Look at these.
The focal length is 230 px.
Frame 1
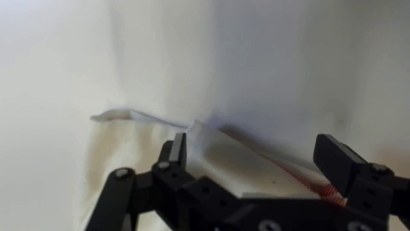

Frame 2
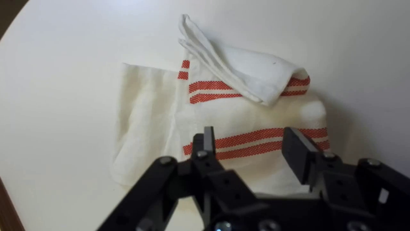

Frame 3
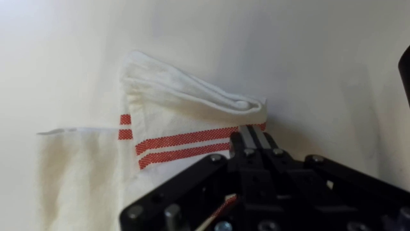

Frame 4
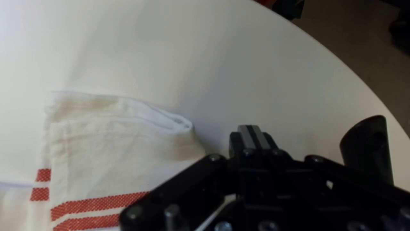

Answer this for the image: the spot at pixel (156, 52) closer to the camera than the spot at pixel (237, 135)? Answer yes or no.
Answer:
no
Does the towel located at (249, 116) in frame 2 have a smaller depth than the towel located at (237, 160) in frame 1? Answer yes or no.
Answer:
no
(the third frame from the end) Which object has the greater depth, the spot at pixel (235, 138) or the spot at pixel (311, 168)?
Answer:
the spot at pixel (235, 138)
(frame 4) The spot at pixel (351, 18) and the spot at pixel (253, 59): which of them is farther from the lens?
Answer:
the spot at pixel (351, 18)
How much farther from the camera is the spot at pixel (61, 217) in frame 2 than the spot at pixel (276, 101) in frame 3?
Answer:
0.103 meters
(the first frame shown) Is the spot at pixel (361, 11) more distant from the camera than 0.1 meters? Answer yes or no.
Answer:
yes
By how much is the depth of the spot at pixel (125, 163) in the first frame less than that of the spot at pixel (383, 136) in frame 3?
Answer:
0.048 meters
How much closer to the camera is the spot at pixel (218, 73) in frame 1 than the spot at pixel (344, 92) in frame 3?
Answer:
0.058 meters
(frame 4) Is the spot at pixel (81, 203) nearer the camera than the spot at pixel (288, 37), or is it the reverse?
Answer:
the spot at pixel (81, 203)
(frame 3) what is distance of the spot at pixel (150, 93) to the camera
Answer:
0.221 meters
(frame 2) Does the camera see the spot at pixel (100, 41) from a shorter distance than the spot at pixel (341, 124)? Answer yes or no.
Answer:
no
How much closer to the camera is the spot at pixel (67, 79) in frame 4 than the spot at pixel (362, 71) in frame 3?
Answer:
0.048 meters
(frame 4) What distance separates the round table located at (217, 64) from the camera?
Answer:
0.230 meters
